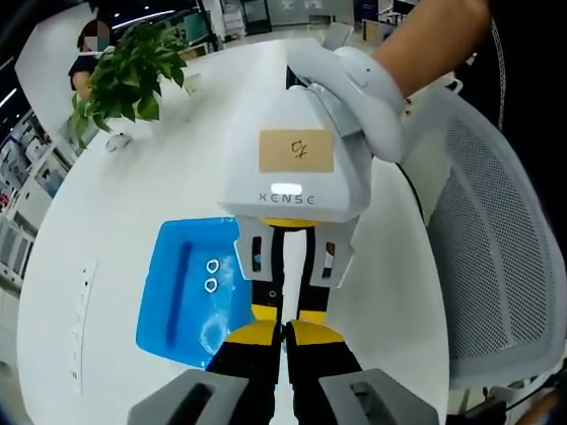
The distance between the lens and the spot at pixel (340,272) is 0.143m.
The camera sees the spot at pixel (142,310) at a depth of 0.185m.
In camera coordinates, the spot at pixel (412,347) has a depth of 0.175m.
